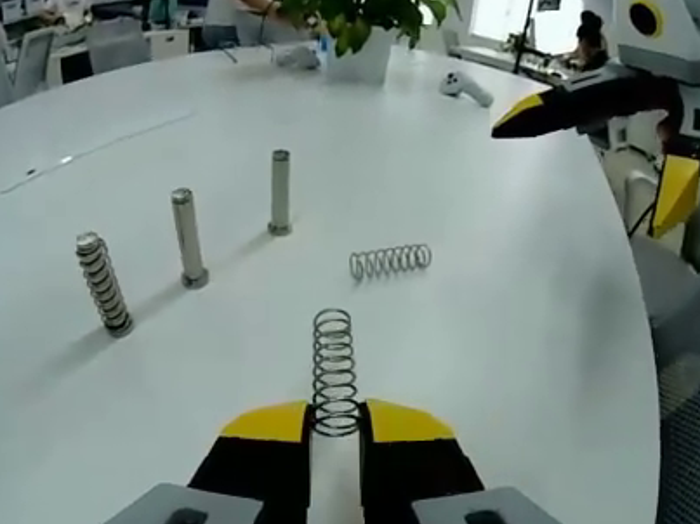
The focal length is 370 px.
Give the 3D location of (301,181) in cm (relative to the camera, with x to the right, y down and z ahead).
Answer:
(-4.3, -7.2, 31.9)

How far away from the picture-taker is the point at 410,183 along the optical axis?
0.34 meters

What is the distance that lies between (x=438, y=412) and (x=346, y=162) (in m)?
0.27

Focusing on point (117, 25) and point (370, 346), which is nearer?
point (370, 346)

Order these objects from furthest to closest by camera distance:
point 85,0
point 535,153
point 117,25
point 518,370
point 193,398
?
point 85,0 → point 117,25 → point 535,153 → point 518,370 → point 193,398

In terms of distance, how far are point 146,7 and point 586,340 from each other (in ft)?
16.14

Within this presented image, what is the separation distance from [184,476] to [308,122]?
1.430ft

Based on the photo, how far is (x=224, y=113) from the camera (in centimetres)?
46.6

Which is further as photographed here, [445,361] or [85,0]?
[85,0]

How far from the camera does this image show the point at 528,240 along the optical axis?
284 millimetres

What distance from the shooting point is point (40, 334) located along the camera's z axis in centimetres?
15.0

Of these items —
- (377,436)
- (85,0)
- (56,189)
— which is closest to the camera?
(377,436)

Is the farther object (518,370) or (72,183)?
(72,183)

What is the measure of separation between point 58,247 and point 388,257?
0.24m

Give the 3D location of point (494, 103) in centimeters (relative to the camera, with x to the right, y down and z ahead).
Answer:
(33.8, -36.3, 75.0)

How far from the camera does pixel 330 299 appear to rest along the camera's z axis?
0.685ft

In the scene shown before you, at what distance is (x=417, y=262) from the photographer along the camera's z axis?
240 mm

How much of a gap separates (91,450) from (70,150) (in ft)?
1.28

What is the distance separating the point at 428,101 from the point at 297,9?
0.36m

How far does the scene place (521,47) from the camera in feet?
7.41

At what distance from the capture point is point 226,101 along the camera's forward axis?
0.52 m

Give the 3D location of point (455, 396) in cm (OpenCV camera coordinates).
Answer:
(5.1, 6.5, 16.4)

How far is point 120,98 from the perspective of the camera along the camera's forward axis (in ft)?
1.74
